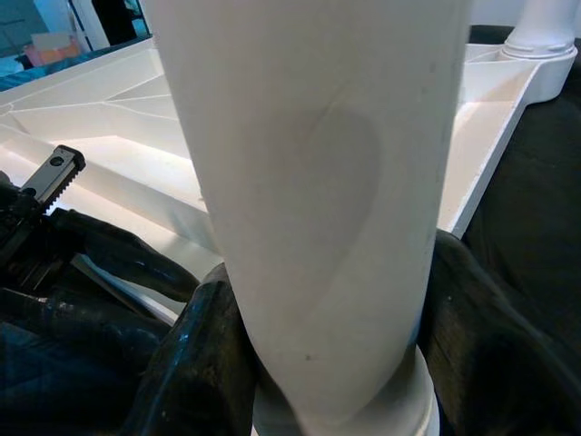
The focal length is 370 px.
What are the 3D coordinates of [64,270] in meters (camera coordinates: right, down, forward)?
(-0.105, 0.026, 0.171)

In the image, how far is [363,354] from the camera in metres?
0.06

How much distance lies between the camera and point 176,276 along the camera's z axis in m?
0.16

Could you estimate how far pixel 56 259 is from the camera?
16.3 centimetres

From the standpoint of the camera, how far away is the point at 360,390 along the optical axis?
0.07m

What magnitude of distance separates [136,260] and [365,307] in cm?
12.5

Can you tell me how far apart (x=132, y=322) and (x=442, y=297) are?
4.51 inches

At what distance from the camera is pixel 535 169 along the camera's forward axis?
0.938 ft

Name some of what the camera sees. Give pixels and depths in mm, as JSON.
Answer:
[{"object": "leg", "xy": [318, 199], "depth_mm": 51}]

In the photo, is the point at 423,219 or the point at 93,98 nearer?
the point at 423,219

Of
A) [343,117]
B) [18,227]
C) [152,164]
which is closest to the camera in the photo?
[343,117]

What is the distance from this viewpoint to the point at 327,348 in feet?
0.20

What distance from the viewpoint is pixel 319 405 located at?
0.07 m

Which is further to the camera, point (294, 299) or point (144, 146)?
point (144, 146)

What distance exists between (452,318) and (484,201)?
22.9 centimetres

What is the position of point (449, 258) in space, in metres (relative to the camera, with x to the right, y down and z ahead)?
(0.029, 0.008, 0.067)

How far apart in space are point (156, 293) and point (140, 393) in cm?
11.9

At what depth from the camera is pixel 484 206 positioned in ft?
0.84
